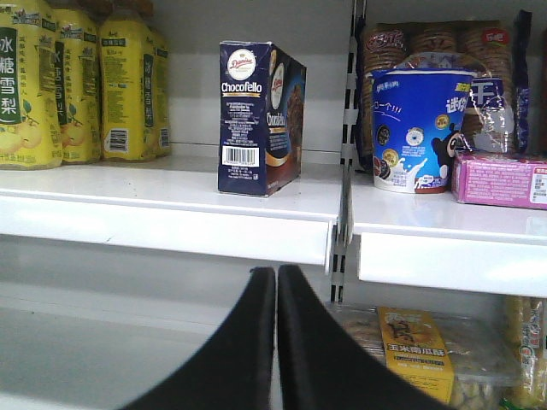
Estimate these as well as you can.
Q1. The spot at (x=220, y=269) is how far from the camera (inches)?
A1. Approx. 26.8 in.

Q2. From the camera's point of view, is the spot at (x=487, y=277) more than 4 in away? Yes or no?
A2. Yes.

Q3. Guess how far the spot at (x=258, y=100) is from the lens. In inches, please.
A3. Approx. 12.7 in.

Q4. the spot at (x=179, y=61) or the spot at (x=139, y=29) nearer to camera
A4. The spot at (x=139, y=29).

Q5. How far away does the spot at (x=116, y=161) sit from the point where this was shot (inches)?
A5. Approx. 21.2 in.

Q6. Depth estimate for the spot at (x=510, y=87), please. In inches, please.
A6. Approx. 19.3 in.

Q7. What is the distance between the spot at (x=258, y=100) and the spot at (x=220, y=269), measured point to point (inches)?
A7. Approx. 16.4 in.

